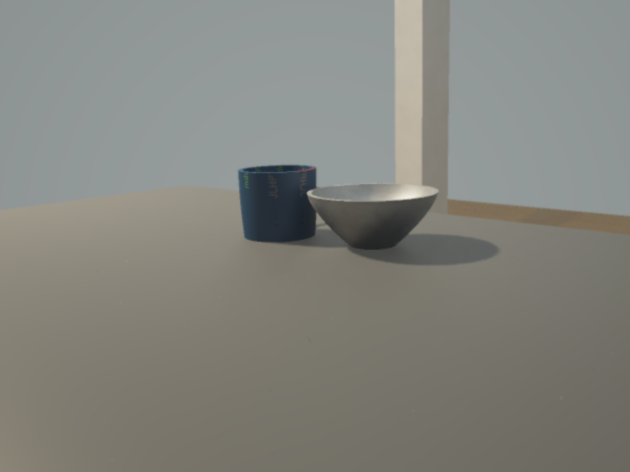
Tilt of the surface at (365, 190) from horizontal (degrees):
68
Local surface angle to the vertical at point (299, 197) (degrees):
2
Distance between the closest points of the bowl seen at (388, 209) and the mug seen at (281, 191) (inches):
0.3
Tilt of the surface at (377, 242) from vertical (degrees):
46
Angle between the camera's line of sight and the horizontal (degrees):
12
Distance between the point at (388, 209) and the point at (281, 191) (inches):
5.3
